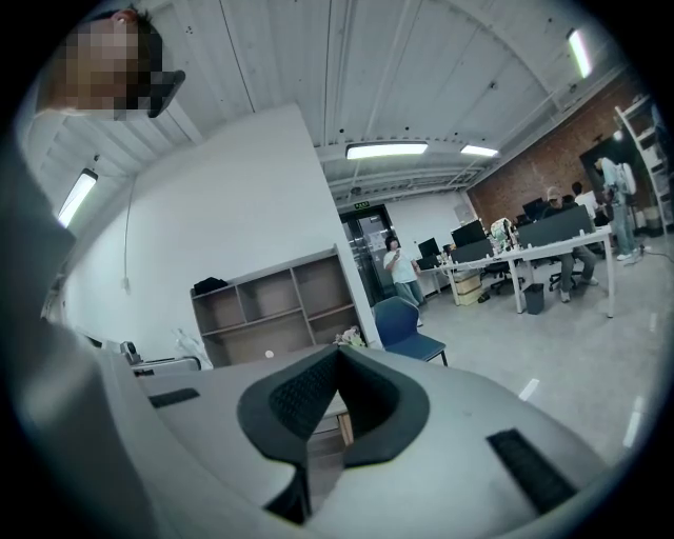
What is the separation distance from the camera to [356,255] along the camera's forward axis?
3681mm

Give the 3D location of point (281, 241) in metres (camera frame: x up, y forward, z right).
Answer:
(0.132, 0.907, -0.338)

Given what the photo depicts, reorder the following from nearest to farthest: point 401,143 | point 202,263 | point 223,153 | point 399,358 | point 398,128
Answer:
point 399,358 < point 202,263 < point 223,153 < point 401,143 < point 398,128

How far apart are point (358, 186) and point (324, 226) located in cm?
214.5

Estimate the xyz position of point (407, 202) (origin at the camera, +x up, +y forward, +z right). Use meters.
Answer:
(1.657, 3.935, 1.859)

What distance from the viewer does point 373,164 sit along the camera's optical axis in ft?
8.299

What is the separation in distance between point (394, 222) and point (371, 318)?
346.9cm

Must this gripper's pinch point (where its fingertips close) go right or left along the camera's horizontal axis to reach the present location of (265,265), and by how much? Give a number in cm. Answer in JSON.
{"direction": "left", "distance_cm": 41.7}

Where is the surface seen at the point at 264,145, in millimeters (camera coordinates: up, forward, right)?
(922, 1000, -574)

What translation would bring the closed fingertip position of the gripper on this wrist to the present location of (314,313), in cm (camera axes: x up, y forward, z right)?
(-22.9, 76.5, -13.0)

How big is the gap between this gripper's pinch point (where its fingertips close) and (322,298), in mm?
826

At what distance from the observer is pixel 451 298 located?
292.8 cm

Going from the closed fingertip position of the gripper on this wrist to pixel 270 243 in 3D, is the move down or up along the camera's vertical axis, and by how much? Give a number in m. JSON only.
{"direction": "up", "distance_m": 0.173}

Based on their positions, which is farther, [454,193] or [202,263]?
[454,193]

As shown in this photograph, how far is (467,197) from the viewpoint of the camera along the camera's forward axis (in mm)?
4146

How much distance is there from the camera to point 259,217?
0.912 metres

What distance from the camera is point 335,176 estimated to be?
253.1cm

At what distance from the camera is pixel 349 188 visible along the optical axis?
2.797 metres

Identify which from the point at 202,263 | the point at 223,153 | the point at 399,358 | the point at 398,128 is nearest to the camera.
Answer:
the point at 399,358

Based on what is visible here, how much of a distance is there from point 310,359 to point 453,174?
4801 mm

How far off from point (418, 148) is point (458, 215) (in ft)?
11.282

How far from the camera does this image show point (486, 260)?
5.602ft

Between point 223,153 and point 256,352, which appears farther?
point 223,153

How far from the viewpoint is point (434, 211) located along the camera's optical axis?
13.010 ft

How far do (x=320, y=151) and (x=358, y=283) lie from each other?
188.5 centimetres

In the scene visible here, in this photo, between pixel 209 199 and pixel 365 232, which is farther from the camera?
pixel 365 232

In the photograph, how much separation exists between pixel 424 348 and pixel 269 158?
188.0cm
